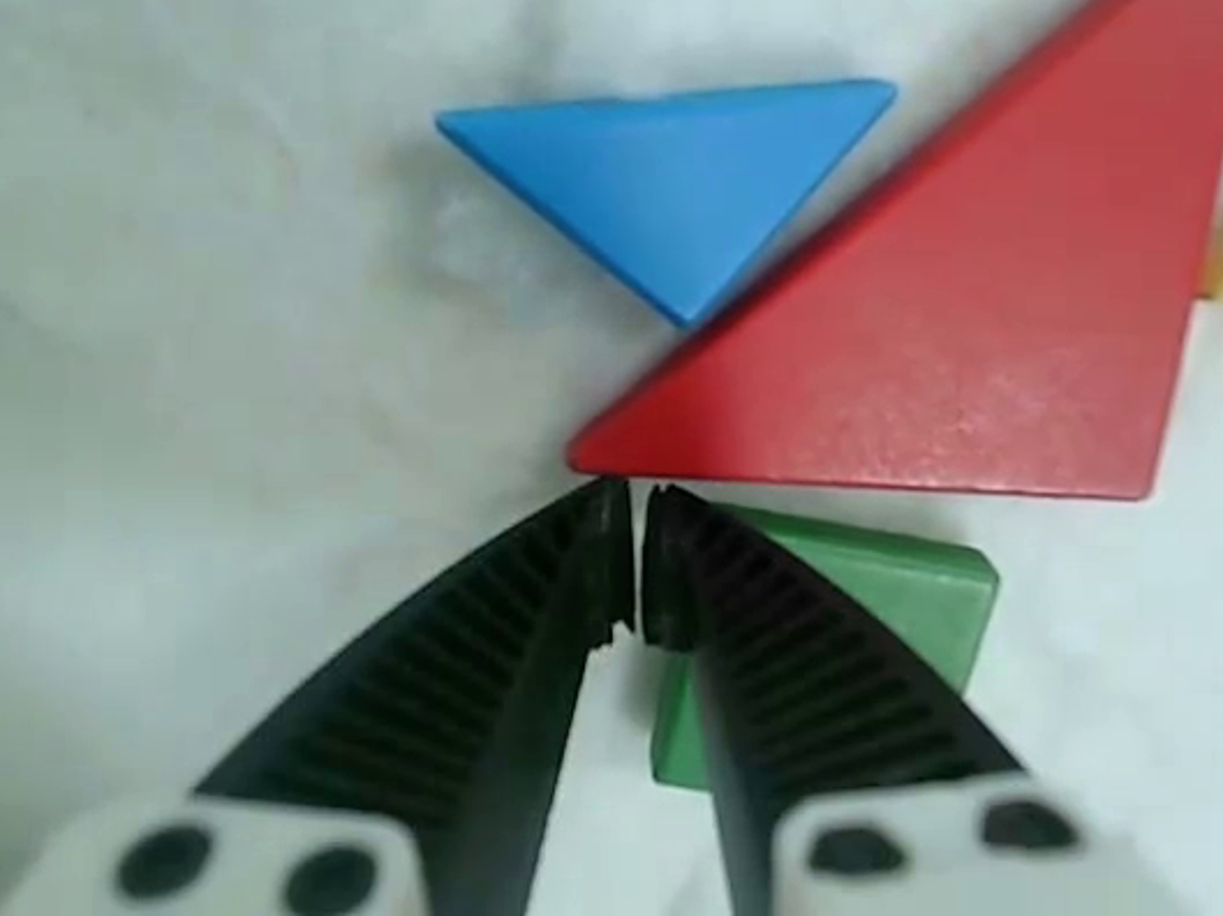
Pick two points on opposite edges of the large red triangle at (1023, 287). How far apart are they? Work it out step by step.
True size ~ 4.6 cm
Edge pixels: (911, 153), (1159, 449)
Apparent size = sqrt((1159 - 911)**2 + (449 - 153)**2) = 386 px
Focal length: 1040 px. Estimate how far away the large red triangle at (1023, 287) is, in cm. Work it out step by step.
Distance = focal length * true size / apparent size = 1040 * 4.6 / 386 = 12.4 cm
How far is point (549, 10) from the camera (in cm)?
11.2
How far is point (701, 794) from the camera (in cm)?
14.3
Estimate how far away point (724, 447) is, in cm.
12.1
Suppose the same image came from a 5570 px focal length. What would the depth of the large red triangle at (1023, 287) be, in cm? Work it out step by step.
Distance = focal length * true size / apparent size = 5570 * 4.6 / 386 = 66.4 cm
